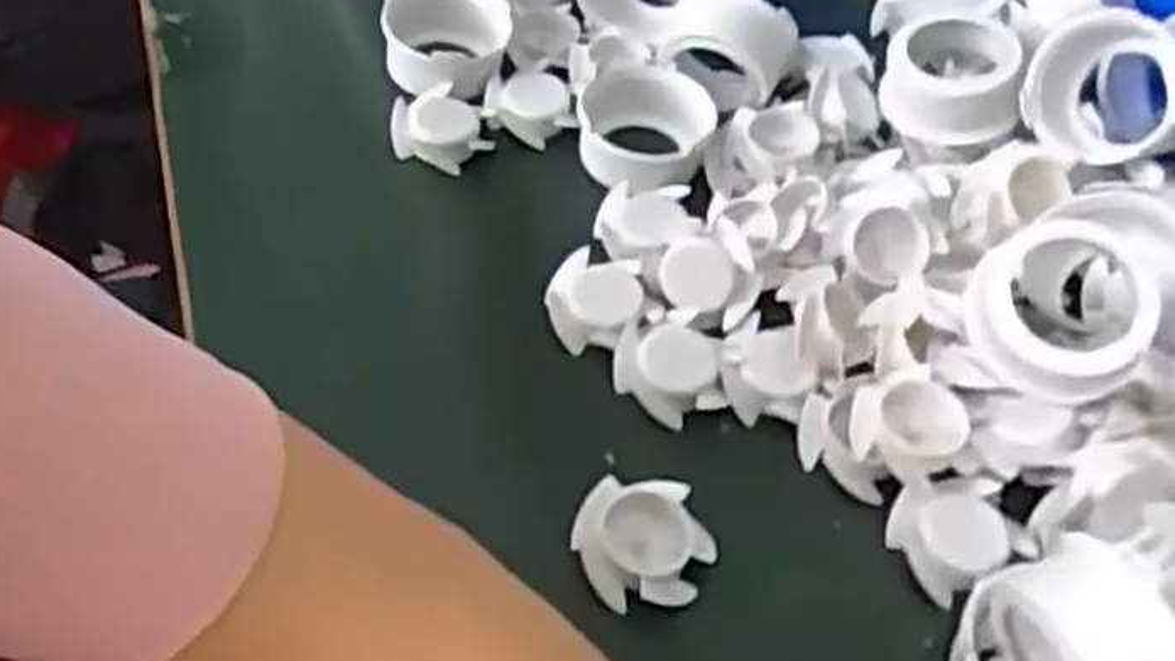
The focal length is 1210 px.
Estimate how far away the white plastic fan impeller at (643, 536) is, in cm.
36.4
